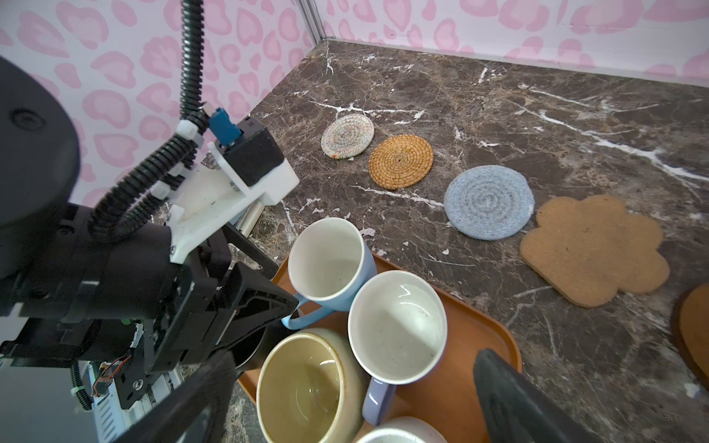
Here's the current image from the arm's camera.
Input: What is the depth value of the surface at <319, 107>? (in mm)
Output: 559 millimetres
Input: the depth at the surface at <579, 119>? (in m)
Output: 0.345 metres
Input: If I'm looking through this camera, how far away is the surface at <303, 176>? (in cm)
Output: 47.2 centimetres
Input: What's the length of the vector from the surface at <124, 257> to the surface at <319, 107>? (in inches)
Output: 19.6 inches
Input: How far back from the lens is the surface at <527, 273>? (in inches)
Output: 11.1 inches
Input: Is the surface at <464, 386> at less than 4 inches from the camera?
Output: nope
